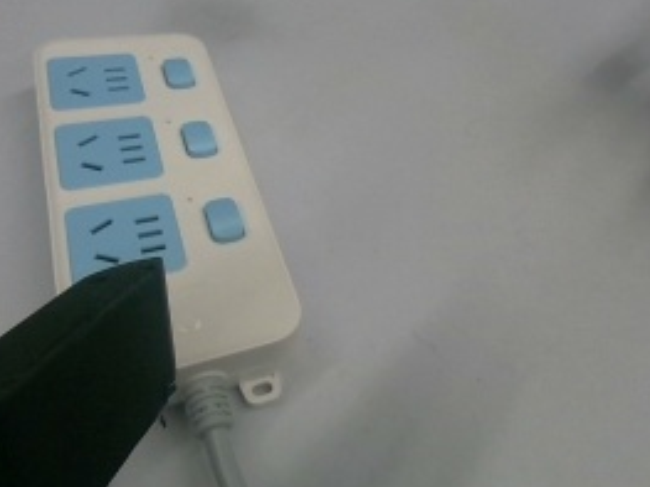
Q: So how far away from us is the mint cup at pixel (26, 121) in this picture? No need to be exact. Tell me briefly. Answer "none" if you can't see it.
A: none
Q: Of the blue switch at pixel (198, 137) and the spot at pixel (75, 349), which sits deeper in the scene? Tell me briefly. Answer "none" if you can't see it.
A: The blue switch at pixel (198, 137) is more distant.
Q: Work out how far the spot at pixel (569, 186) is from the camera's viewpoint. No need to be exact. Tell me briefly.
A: 27 centimeters, roughly.
